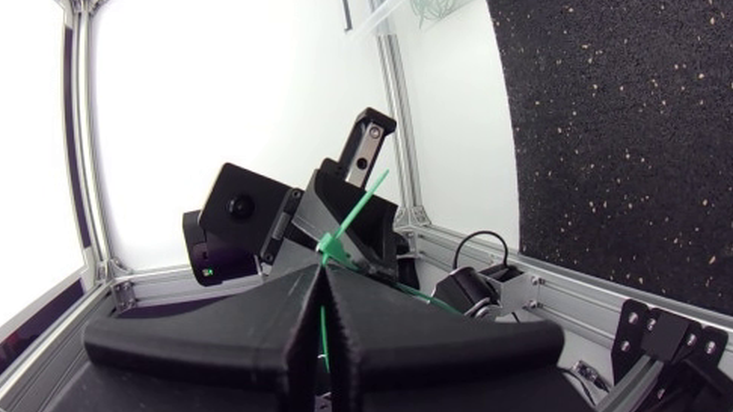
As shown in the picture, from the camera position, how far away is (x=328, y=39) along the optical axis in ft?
2.480

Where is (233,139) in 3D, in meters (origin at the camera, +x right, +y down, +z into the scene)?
(-0.295, -0.146, 0.710)

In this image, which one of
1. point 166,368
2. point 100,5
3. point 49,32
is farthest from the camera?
point 100,5

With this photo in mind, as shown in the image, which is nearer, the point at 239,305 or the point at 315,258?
the point at 239,305

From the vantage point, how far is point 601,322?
1.157 ft

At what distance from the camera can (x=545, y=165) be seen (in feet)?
1.453

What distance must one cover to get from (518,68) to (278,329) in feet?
1.671

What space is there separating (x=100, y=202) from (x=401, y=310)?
800 millimetres

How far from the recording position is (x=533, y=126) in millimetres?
449

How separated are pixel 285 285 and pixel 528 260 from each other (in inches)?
19.88

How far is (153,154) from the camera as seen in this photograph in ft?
2.126

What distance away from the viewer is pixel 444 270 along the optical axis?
2.395 ft

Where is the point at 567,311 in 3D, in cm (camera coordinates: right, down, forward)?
(28.9, 15.3, 41.2)

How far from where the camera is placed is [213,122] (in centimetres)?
68.9

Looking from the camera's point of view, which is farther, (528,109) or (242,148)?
(242,148)

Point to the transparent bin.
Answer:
[371, 8]

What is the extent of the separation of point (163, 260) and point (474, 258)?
0.666 meters

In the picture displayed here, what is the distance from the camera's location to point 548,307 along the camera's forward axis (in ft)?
1.479
